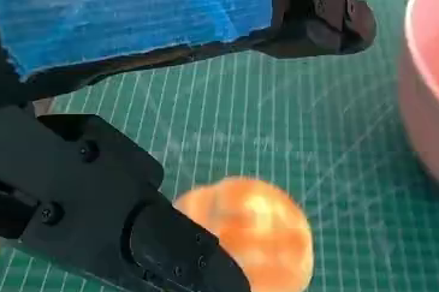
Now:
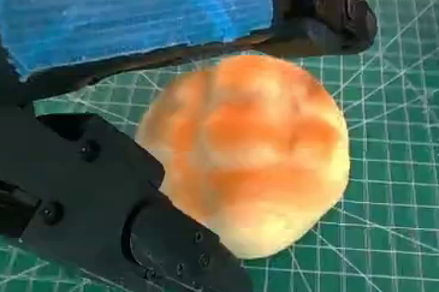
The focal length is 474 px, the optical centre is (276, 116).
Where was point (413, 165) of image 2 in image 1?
[357, 259]
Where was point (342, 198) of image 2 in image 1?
[307, 288]
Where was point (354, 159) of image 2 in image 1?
[315, 255]
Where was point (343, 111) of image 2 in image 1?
[305, 216]
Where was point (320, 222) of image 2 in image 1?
out of view
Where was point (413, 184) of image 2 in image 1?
[357, 273]
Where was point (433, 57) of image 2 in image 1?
[370, 173]
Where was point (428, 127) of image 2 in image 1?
[368, 229]
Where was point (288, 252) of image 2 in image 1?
out of view
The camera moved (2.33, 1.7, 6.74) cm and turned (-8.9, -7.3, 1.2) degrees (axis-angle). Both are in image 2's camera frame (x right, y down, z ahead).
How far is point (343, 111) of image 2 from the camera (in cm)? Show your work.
Match in image 1: (305, 216)
Lens distortion: small
With the camera's turn undone = (305, 216) rotated by (8.9, 7.3, -1.2) degrees = (367, 141)
Disparity in y = 141 - 111 = 30 px
Pixels from centre = 141 - 116 = 25 px
Depth = (focal length * move down - pixels from centre * move ahead) / disparity = (474 * 1.7 - 25 * 6.74) / 30 = (805.8 - 168.5) / 30 = 637.3 / 30 = 21.2 cm
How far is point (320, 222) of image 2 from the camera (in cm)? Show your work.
Match in image 1: out of view, so can't triangulate
Depth by eye ≈ 18.4 cm
